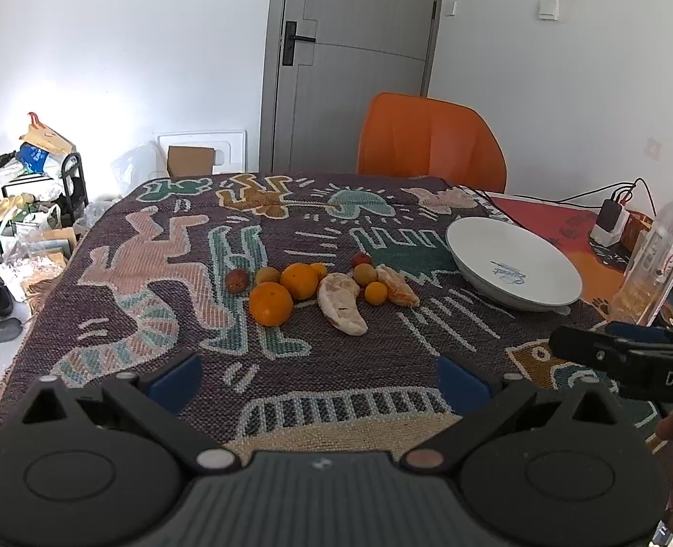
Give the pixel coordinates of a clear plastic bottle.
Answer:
(655, 264)

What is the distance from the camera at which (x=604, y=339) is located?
0.144 metres

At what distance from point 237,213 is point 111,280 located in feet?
0.708

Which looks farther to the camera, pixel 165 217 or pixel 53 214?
pixel 53 214

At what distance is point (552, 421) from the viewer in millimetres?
66

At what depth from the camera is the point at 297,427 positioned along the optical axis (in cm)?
24.7

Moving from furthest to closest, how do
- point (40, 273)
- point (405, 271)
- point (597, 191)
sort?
point (40, 273)
point (597, 191)
point (405, 271)

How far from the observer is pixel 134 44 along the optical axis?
49.69 inches

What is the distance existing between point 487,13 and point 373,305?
1557 millimetres

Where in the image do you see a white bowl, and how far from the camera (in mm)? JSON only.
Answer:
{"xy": [514, 262], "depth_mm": 482}

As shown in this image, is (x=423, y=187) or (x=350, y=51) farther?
(x=350, y=51)

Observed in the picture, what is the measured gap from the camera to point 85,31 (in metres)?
1.120

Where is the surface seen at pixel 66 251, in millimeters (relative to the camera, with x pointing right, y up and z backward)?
(-1046, 84, -1092)

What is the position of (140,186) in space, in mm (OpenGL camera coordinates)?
(-356, 158, -565)

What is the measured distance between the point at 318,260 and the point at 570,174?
1.014 metres

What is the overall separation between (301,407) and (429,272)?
251 mm

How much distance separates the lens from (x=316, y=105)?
67.02 inches

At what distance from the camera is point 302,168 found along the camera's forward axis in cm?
188.4

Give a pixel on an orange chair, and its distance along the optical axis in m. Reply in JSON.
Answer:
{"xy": [430, 143], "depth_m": 0.975}

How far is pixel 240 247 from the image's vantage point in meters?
0.432
